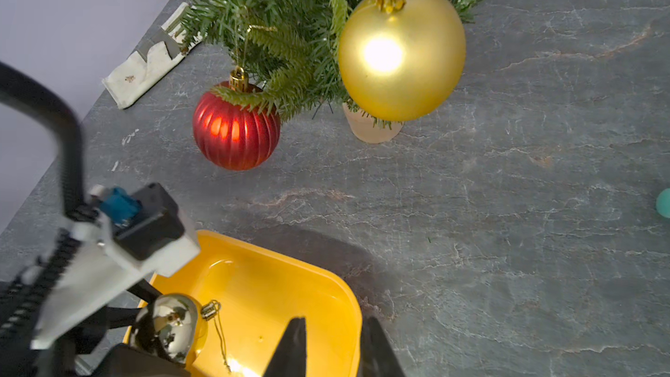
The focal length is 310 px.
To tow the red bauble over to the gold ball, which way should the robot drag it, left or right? Right.
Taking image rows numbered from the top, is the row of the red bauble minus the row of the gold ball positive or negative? Positive.
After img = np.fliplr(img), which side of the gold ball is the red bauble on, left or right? Right.
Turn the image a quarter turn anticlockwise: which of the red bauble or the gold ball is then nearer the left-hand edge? The gold ball.
